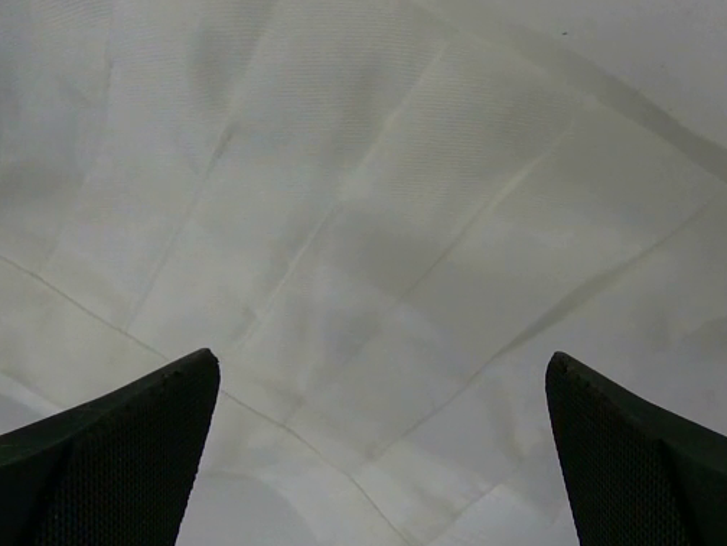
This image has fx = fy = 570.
Q: the camera and the spot at pixel (561, 246) less than 8.3 centimetres apart?
A: No.
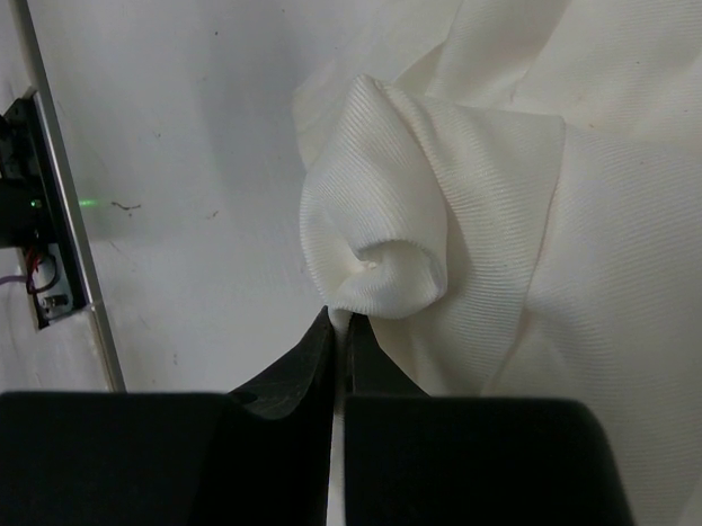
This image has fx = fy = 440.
Q: the camera and the spot at pixel (107, 353) less than 27 centimetres apart?
A: No.
